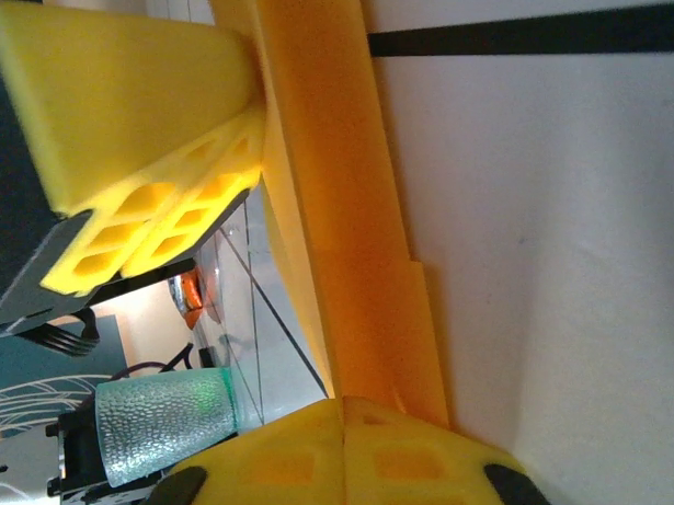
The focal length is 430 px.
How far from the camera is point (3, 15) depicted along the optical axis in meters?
0.064

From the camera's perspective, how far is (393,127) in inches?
3.13

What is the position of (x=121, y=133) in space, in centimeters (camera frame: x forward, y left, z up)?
(7.0, 3.5, 1.9)

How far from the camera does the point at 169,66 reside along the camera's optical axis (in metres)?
0.072

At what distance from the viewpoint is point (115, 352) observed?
27.14 inches

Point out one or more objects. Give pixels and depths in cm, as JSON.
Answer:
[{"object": "paper", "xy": [350, 224], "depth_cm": 8.6}]

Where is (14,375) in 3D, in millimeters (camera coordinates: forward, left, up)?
(597, 455, -173)

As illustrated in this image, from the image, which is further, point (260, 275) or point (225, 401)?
point (225, 401)

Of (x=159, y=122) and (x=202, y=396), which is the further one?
(x=202, y=396)

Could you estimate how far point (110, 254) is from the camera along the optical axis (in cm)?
9.1

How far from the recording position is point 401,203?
0.267 feet

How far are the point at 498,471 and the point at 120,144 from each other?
0.076m

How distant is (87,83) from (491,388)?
0.260 feet

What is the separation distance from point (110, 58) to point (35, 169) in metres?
0.021

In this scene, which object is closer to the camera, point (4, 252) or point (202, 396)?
point (4, 252)

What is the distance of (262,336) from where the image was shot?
21.5 centimetres

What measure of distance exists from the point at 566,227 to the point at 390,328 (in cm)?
4.3

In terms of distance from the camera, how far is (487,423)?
0.226 ft
